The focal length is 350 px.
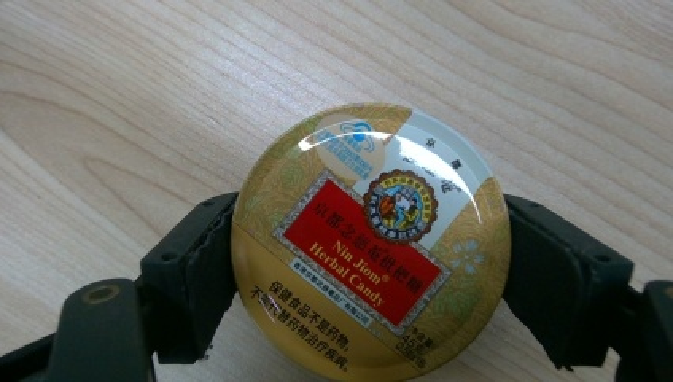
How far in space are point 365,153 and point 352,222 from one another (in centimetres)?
1.5

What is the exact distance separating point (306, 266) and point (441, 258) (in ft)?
0.097

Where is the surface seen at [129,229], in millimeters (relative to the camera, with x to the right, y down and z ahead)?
(-67, 13, 112)

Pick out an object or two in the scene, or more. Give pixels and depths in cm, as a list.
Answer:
- round candy tin (369, 242): 7.5 cm

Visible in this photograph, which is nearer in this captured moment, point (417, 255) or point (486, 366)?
point (417, 255)

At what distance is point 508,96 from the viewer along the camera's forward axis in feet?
0.378

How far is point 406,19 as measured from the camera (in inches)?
4.51

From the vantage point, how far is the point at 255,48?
11.3 centimetres

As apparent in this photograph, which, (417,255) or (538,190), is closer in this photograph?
(417,255)

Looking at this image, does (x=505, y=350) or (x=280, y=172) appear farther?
(x=505, y=350)

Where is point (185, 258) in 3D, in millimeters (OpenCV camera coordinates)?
(-29, 13, 65)

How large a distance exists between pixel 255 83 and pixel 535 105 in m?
0.093

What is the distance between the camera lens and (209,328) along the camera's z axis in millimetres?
73

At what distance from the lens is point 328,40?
11.4 cm

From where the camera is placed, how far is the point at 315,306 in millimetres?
76

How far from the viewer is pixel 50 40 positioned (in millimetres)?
112

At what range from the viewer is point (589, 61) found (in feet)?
0.380

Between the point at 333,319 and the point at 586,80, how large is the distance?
0.114 m
